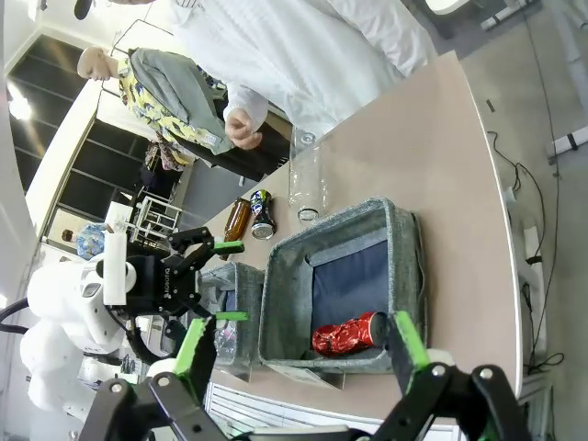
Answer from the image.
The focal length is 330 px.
(1) Who's closer to the camera, pixel <115, 260> or pixel <180, 216>? Format: JSON
Solution: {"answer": "pixel <115, 260>"}
(2) what depth is pixel <254, 415> at
(in m) Format: JSON
Solution: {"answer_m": 0.85}
(3) does pixel <73, 117> sit closer to the lens than pixel <381, 269> does
Format: JSON
Solution: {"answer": false}
(4) Has pixel <130, 82> got more than 3 meters of space between it and the camera? Format: JSON
Solution: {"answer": false}
(5) Pixel <95, 143> closer than 2 meters to the lens? Format: JSON
Solution: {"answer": false}
